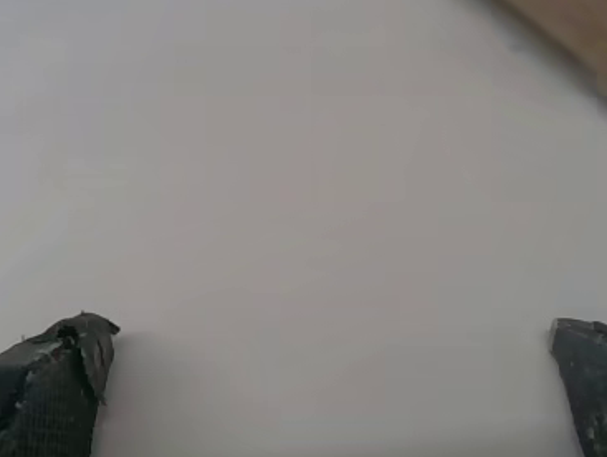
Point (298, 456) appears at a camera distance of ninety-four millimetres.
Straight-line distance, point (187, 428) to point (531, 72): one hundred five millimetres.
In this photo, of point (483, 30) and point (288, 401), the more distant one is point (483, 30).
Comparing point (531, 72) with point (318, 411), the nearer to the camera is point (318, 411).
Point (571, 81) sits one hundred forty-four millimetres from the camera.
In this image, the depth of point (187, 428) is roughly ninety-seven millimetres.
